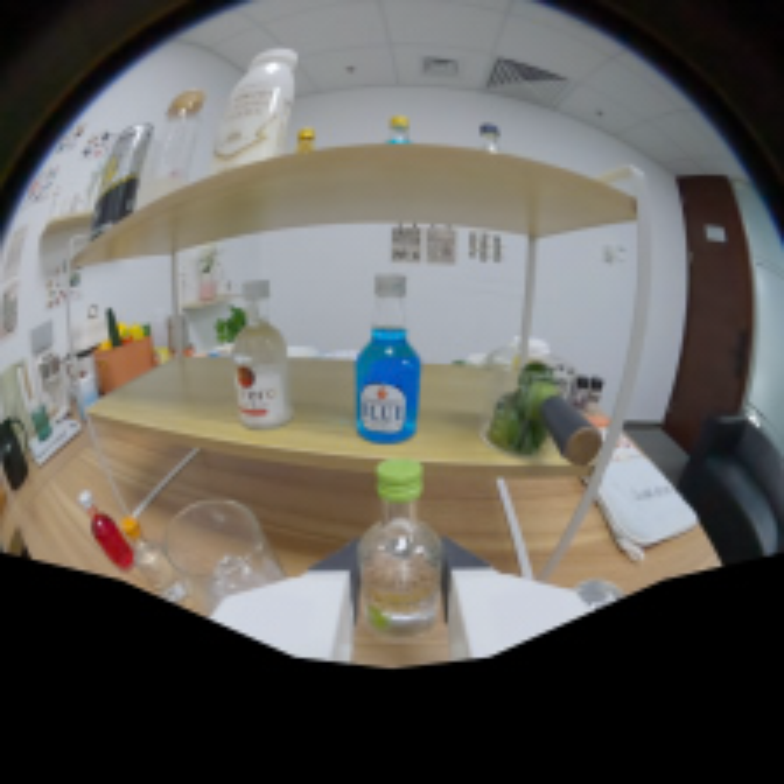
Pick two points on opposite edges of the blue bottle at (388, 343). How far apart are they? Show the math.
Physical size ~ 9.9 cm
Endpoints: (388, 274), (388, 442)
Size in pixels = 442 - 274 = 168 px
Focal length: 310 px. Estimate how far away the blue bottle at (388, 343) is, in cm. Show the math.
Depth = focal length * physical size / size in pixels = 310 * 9.9 / 168 = 18.3 cm
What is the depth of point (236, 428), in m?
0.20
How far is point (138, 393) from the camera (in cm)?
24.5
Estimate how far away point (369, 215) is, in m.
0.25
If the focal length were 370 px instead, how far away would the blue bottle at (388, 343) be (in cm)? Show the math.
Depth = focal length * physical size / size in pixels = 370 * 9.9 / 168 = 21.8 cm
